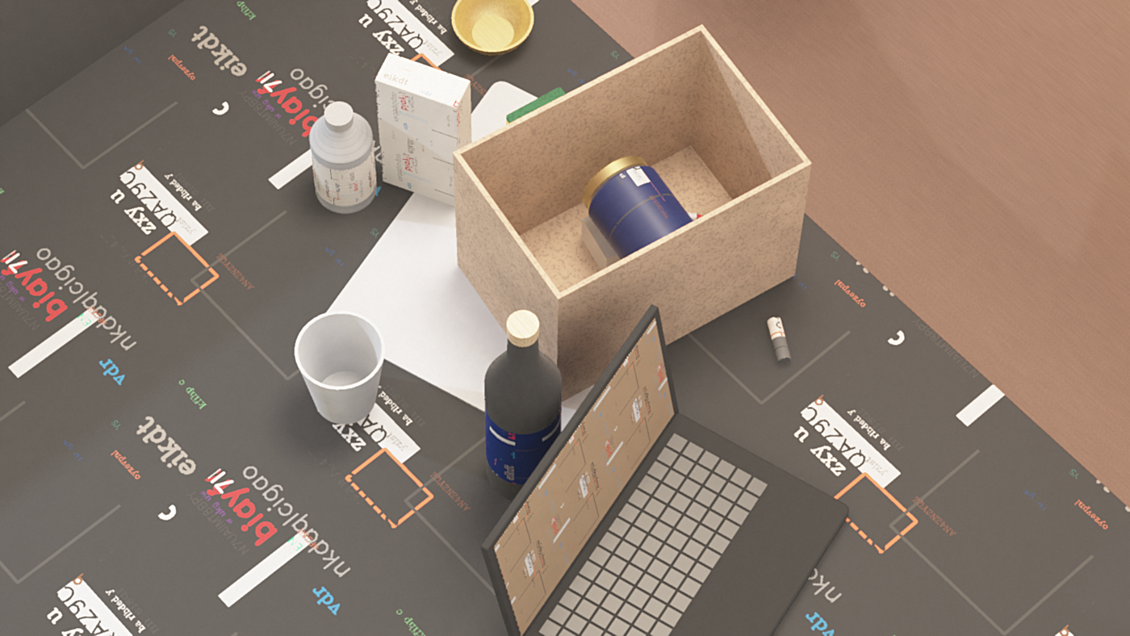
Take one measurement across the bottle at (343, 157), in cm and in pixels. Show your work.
Physical span ≈ 6.5 cm
Edges: (312, 161), (373, 154)
Span in pixels = √((373 - 312)² + (161 - 154)²) = 61 px
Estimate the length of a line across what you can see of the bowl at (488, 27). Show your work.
Physical span ≈ 8.6 cm
Edges: (454, 27), (531, 27)
Span in pixels = 531 - 454 = 77 px
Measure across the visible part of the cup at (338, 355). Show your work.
Physical span ≈ 11.4 cm
Edges: (327, 418), (347, 311)
Span in pixels = √((347 - 327)² + (418 - 311)²) = 109 px
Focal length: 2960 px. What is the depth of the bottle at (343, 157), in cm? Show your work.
Distance = focal length · physical span / span in pixels = 2960 · 6.5 / 61 = 315.4 cm
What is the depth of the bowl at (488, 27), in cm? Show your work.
Distance = focal length · physical span / span in pixels = 2960 · 8.6 / 77 = 330.6 cm
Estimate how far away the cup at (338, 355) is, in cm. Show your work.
Distance = focal length · physical span / span in pixels = 2960 · 11.4 / 109 = 309.6 cm
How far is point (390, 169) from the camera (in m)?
3.192
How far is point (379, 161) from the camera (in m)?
3.236
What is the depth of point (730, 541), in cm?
300.0
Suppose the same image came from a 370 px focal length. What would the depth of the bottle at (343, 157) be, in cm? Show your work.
Distance = focal length · physical span / span in pixels = 370 · 6.5 / 61 = 39.4 cm
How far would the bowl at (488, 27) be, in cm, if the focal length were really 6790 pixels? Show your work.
Distance = focal length · physical span / span in pixels = 6790 · 8.6 / 77 = 758.4 cm
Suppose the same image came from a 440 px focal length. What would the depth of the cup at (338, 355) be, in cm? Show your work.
Distance = focal length · physical span / span in pixels = 440 · 11.4 / 109 = 46.0 cm
